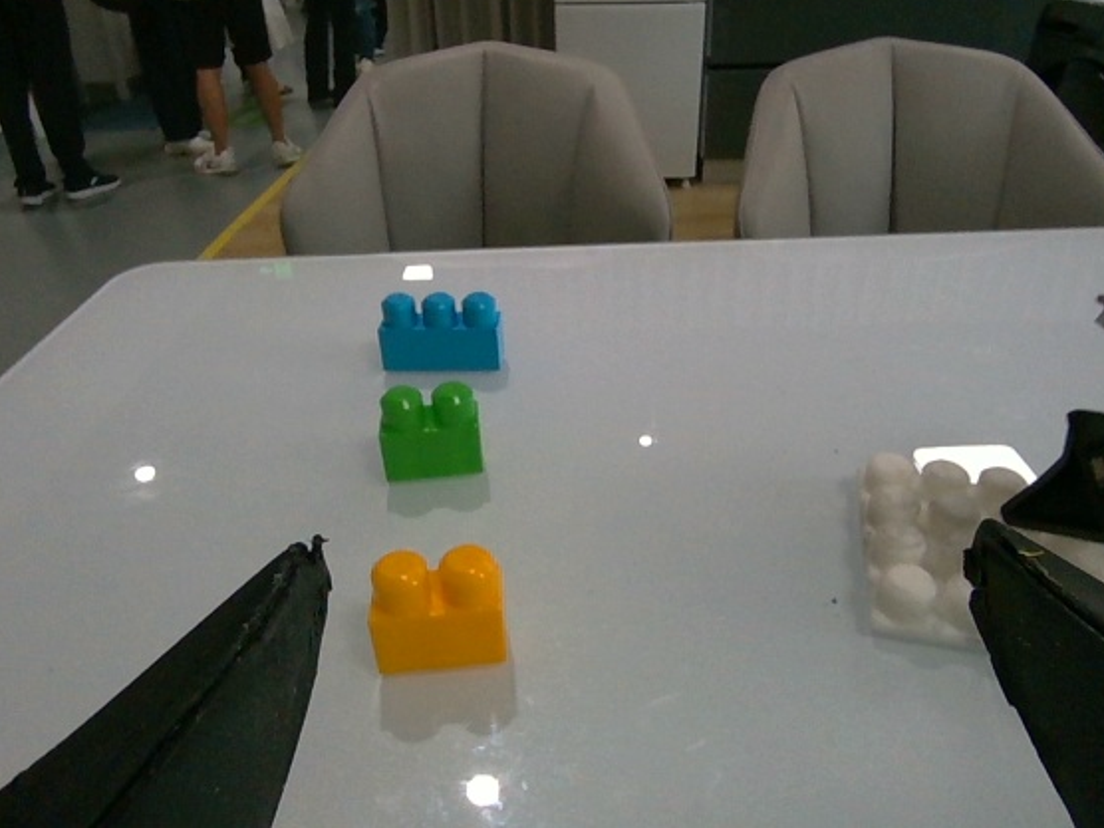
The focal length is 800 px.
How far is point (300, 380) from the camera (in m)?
0.642
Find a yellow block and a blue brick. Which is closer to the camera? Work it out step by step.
Yellow block: pixel (435, 606), depth ≈ 37.0 cm
Blue brick: pixel (439, 332), depth ≈ 62.2 cm
Comparison: 37.0 < 62.2
Closer to the camera: yellow block
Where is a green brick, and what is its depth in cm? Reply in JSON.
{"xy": [431, 433], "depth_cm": 50.3}
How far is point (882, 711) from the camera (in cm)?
36.5
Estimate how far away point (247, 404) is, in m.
0.616
